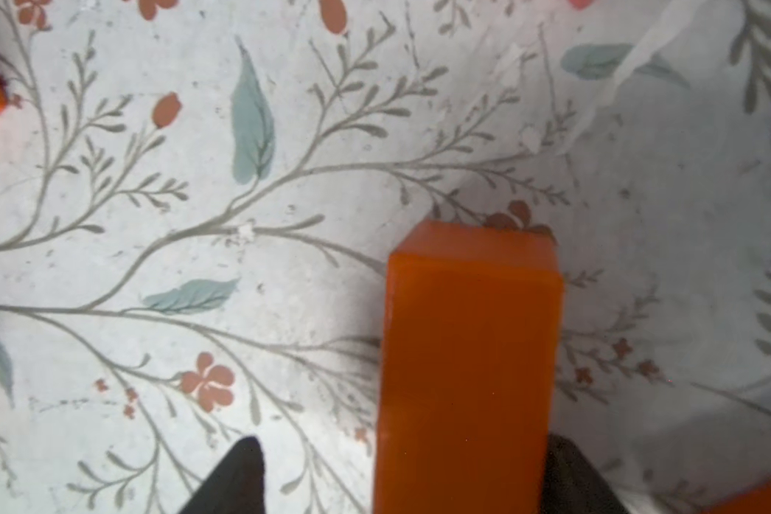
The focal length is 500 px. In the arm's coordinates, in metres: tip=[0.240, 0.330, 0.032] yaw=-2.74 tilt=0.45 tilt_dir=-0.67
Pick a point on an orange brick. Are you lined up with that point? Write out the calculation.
Orange brick: at (467, 402)
Where the gripper would land: (411, 467)
Error right in the image ≈ 0.011 m
Error up in the image ≈ 0.017 m
Image right, in the arm's axes = (cos(yaw), sin(yaw)) = (cos(-2.74), sin(-2.74)) = (-0.920, -0.391)
Image up, in the arm's axes = (-sin(yaw), cos(yaw)) = (0.391, -0.920)
Move = error right * image right + error up * image up = 0.011 * (-0.920, -0.391) + 0.017 * (0.391, -0.920) = (-0.003, -0.020) m
New position = tip + move = (0.240, 0.330) + (-0.003, -0.020) = (0.237, 0.310) m
Distance to move = sqrt((-0.003)^2 + (-0.020)^2) = 0.02022 m
Lined up (within 0.02 m)? 0.02022 >= 0.02, so no
